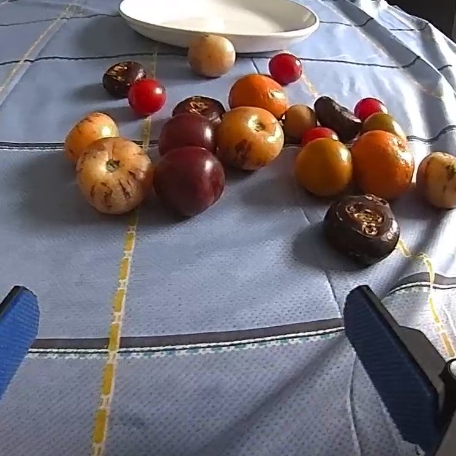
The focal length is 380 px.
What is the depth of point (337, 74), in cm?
38.8
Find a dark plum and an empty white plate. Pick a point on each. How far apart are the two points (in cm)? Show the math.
Dark plum: pixel (188, 181), depth ≈ 20.4 cm
Empty white plate: pixel (219, 19), depth ≈ 50.2 cm
Offset in the image plane ≈ 24.1 cm
Depth offset = 50.2 − 20.4 = 29.8 cm
Straight-line distance = √(offset in the image plane² + depth offset²) = √(24.1² + 29.8²) = 38.3 cm
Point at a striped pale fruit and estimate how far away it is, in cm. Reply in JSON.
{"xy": [114, 175], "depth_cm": 20.7}
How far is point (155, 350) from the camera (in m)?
0.144
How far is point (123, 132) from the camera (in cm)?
28.8
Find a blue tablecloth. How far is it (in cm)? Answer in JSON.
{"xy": [227, 395], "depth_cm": 12.6}
